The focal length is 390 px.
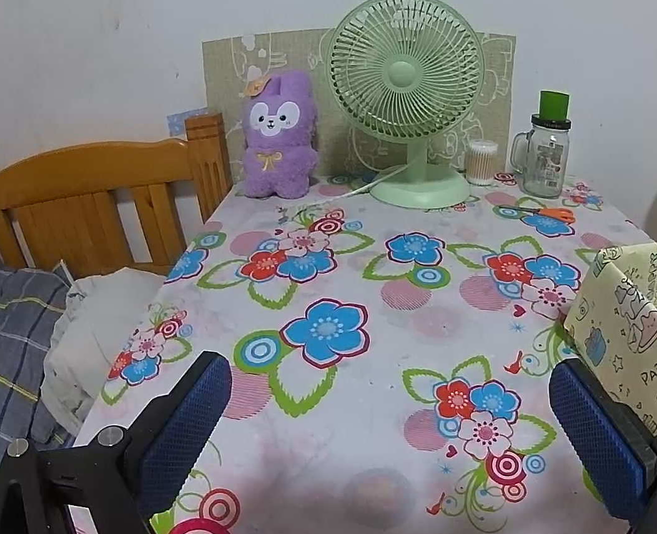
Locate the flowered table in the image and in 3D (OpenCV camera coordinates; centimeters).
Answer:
(359, 259), at (3.8, -0.9, 46.9)

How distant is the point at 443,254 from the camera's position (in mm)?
461

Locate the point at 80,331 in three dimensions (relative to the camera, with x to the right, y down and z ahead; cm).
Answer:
(-36.8, 9.7, 47.4)

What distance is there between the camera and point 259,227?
56.6 centimetres

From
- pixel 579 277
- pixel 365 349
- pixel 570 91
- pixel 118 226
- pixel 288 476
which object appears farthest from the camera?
pixel 118 226

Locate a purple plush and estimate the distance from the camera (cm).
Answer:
(279, 140), 61.2 cm

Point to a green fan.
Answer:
[406,90]

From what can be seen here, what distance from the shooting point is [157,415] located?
0.269 ft

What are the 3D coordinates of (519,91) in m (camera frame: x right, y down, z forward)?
(0.362, -0.341, 0.620)

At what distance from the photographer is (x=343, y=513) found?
8.36 inches

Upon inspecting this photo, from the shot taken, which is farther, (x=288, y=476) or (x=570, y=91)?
(x=570, y=91)

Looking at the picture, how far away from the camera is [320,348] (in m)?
0.348

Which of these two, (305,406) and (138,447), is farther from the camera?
(305,406)

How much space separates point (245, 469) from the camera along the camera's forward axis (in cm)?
24.6

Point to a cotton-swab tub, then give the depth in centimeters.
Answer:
(482, 162), 63.1 centimeters

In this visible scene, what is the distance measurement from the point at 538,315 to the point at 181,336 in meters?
0.364

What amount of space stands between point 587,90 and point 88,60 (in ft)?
3.503

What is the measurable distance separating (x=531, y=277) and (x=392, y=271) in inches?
6.50

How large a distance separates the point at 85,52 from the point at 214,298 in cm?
66.5

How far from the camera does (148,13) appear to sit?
578 millimetres

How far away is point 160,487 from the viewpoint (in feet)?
0.233
